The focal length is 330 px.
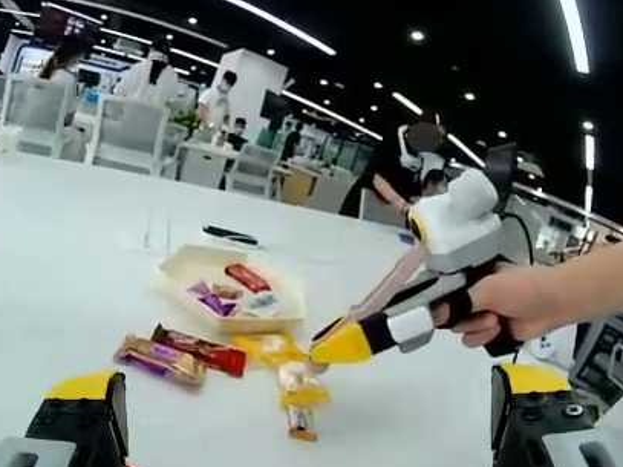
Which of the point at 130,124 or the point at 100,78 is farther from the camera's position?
the point at 100,78

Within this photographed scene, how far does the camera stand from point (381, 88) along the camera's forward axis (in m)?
5.02

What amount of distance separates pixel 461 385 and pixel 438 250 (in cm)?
28.0

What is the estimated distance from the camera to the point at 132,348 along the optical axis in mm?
250

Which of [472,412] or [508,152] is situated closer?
[472,412]

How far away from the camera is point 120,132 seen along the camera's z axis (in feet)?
5.17

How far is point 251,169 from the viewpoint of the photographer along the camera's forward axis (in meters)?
3.21

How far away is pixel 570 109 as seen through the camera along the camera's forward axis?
3.12 m

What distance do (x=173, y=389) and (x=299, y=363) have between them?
0.440 ft

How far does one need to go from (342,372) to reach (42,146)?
77.31 inches

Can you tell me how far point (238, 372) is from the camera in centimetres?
29.2

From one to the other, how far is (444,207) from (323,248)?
61.7 centimetres

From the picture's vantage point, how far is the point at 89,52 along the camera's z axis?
1875 millimetres

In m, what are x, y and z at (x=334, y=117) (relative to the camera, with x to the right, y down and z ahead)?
(0.399, -1.980, 5.279)

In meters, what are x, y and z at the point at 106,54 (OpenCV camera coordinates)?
(-3.966, -3.434, 4.629)

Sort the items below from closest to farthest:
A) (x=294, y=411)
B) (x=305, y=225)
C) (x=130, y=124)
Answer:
(x=294, y=411)
(x=305, y=225)
(x=130, y=124)

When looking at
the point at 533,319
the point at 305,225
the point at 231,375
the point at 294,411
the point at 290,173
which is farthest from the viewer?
the point at 290,173

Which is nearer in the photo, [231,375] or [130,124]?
[231,375]

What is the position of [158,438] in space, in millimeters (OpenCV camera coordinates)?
(-111, 153, 185)

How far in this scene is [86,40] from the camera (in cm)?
180.6

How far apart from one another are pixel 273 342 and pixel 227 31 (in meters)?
5.83

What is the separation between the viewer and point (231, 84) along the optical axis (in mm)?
4016

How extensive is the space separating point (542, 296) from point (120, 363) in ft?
1.19
